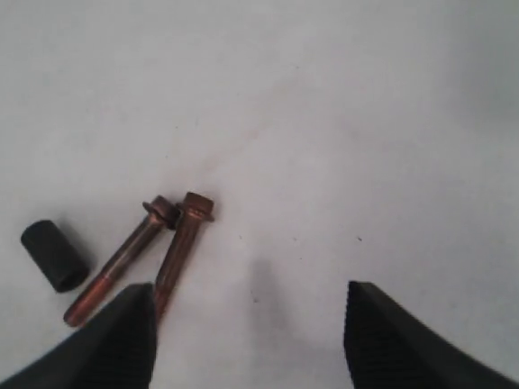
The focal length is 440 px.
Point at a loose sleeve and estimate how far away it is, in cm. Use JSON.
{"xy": [55, 255], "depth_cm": 19.9}
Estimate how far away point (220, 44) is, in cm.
22.9
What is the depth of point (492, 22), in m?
0.208
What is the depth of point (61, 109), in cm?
23.5
